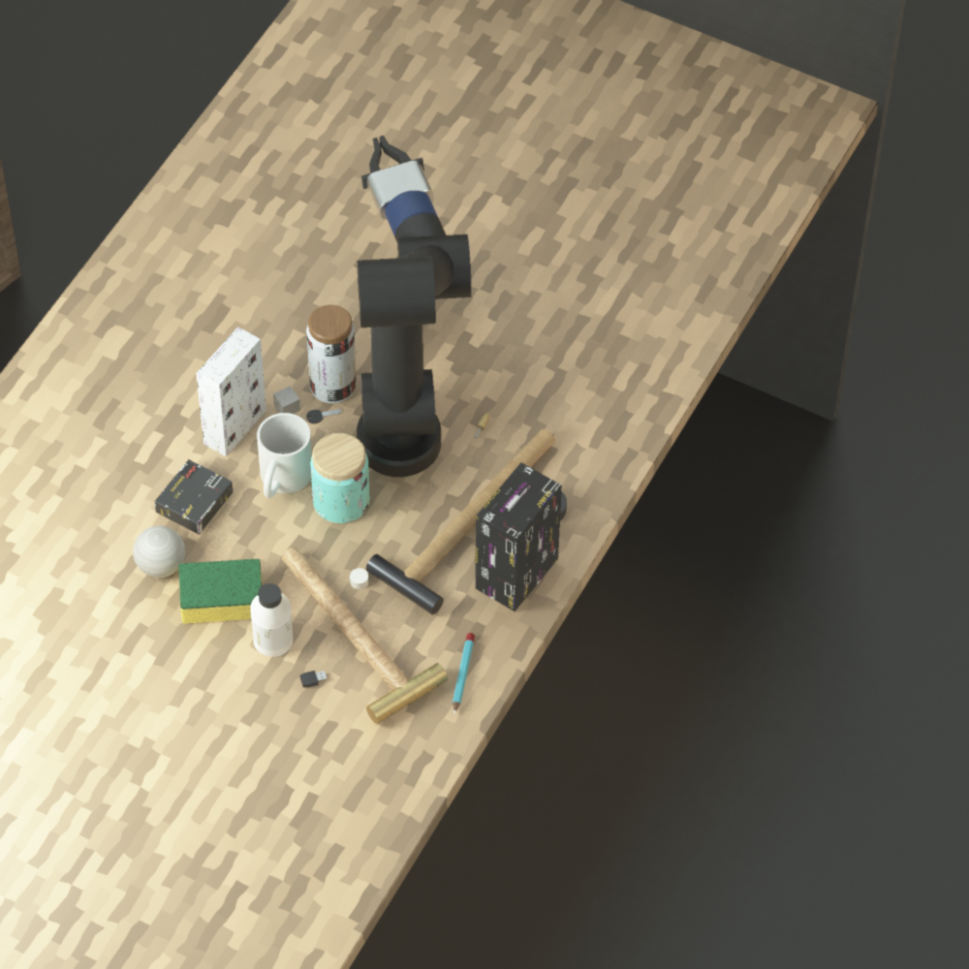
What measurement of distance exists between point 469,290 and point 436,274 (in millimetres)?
159

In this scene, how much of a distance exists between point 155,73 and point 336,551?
178.3 cm

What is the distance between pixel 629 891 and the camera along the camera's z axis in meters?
4.92

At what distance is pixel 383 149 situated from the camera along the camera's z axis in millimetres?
4542

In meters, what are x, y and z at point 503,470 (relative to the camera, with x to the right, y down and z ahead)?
(0.025, -0.019, 4.376)

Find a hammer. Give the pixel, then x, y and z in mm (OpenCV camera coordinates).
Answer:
(451, 535), at (-44, 67, 4313)

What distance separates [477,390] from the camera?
4.48 metres

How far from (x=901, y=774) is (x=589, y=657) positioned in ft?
1.71

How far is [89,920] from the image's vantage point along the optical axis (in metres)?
4.01

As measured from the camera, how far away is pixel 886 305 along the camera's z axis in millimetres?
5568

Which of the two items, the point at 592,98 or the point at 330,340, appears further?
the point at 592,98

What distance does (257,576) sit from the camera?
4254mm

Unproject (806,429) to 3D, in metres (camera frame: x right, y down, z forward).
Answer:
(0.533, -0.091, 5.418)

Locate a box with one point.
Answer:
(232,391)

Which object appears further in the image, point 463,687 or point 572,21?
point 572,21

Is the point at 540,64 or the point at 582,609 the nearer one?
the point at 540,64

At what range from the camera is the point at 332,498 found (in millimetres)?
4300

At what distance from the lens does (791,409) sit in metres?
5.44

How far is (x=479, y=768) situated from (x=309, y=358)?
0.91m
